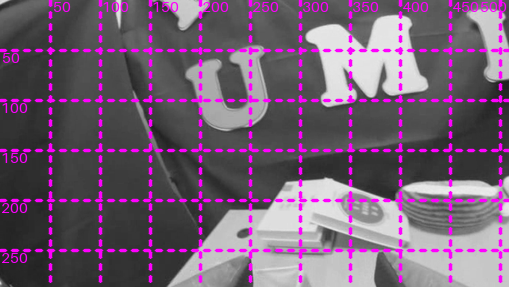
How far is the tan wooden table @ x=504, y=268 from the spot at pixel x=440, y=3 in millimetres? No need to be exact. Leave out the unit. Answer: 887
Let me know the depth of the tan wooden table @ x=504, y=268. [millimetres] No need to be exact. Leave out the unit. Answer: 263
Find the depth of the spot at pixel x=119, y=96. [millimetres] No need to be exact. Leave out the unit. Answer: 886
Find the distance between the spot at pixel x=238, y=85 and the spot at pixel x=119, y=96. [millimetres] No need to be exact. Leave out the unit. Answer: 497
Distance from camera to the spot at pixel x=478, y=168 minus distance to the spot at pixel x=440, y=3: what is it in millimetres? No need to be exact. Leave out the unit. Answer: 115
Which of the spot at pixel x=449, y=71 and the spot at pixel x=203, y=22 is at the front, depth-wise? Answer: spot at pixel x=449, y=71
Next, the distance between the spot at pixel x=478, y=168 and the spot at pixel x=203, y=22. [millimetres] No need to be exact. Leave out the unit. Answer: 1179
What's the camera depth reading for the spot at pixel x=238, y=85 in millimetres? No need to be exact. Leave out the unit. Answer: 852
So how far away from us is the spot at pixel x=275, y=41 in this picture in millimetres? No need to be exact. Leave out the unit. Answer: 760
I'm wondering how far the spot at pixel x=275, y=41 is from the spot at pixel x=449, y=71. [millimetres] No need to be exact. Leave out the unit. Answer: 571
